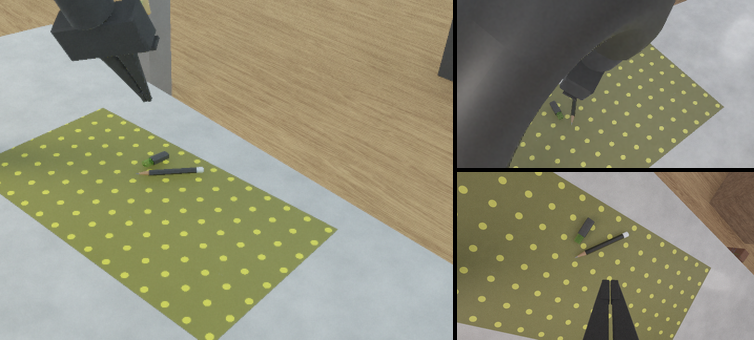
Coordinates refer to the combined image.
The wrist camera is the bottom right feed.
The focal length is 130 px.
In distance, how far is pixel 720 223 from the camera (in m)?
1.415

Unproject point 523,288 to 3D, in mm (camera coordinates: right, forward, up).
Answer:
(-143, 232, -56)

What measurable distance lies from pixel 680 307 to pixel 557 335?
0.940 ft

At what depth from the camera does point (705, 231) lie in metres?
0.310

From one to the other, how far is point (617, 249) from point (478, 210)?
22.7 cm

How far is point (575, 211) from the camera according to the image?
0.231 meters

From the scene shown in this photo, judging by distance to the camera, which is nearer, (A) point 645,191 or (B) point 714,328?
(A) point 645,191

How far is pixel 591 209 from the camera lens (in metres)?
0.237

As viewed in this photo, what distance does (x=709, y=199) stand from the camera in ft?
4.352

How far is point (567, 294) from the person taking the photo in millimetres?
253

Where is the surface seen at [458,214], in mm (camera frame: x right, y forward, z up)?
(-211, 192, 60)

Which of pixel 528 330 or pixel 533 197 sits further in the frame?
pixel 528 330

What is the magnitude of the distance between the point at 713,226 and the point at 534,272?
174.2cm

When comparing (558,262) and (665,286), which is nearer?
(558,262)

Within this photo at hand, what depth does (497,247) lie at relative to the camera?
0.212 meters

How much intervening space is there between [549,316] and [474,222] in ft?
0.636

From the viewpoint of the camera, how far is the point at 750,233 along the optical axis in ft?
4.483
